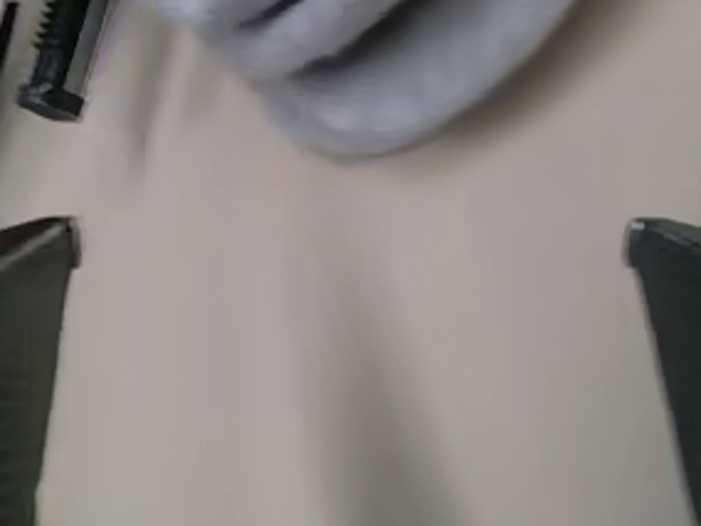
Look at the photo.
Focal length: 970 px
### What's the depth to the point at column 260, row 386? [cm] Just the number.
18.8

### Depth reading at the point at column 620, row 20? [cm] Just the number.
13.5

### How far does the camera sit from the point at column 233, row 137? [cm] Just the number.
22.6

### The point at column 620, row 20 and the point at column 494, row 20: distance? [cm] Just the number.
2.2

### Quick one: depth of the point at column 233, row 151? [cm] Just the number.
22.3

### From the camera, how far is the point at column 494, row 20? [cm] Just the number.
15.0

